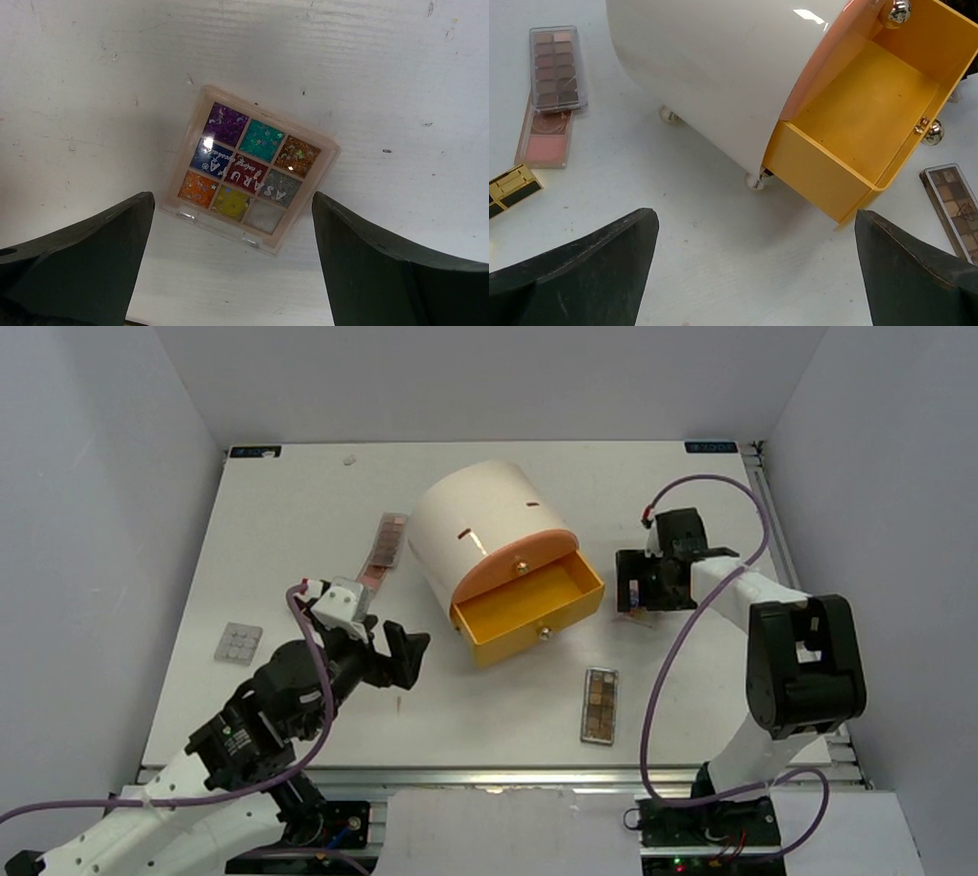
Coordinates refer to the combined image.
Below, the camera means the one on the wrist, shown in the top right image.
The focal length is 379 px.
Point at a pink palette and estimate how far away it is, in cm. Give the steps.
Pixel: (546, 137)
Edge pixels: (521, 130), (570, 141)
Span in pixels = sqrt((570 - 521)^2 + (141 - 130)^2) = 50 px
Physical span ≈ 5.2 cm
Depth = focal length * physical span / span in pixels = 379 * 5.2 / 50 = 39.4 cm
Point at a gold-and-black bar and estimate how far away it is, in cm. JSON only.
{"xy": [502, 193], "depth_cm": 34.4}
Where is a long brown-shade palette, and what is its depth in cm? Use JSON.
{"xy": [557, 68], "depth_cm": 42.1}
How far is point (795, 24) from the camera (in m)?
0.220
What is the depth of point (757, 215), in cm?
40.1
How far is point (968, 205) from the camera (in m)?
0.452
